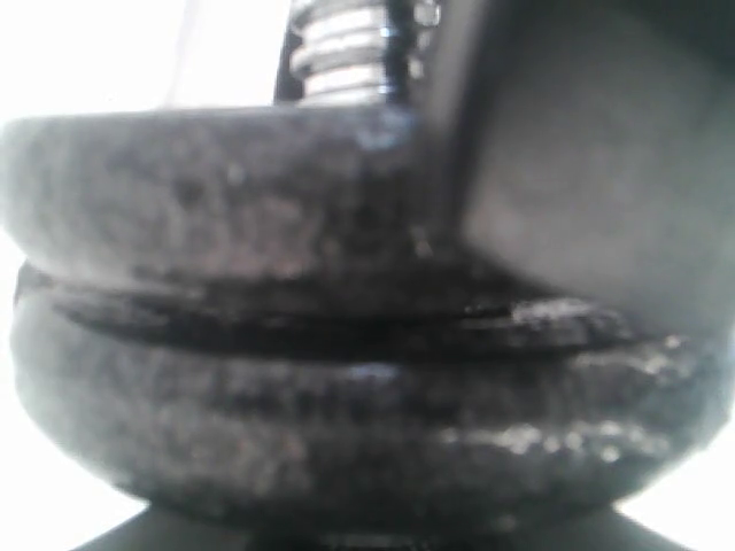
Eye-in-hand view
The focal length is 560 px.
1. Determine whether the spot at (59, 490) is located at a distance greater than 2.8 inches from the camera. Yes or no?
yes
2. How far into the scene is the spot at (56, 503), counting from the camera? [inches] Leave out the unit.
6.3
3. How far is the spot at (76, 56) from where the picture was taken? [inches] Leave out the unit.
7.0
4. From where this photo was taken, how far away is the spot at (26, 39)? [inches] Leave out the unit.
6.9
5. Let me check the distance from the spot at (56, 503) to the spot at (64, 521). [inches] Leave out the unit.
0.2
